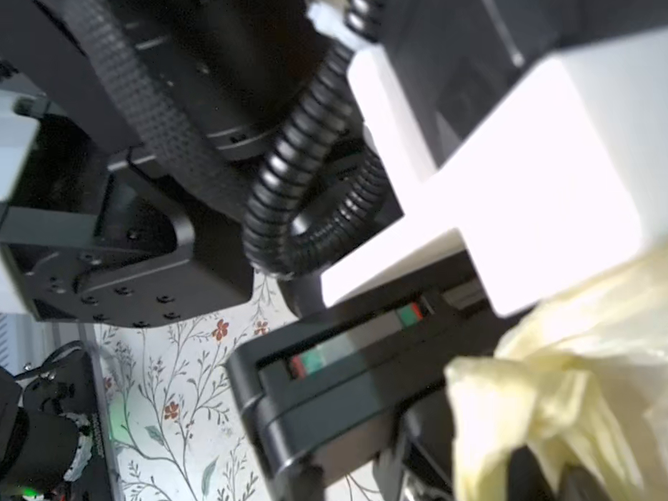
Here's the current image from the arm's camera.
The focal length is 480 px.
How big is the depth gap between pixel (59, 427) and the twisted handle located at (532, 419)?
424 mm
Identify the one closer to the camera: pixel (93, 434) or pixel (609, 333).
pixel (609, 333)
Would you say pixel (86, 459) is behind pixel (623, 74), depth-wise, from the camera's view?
yes
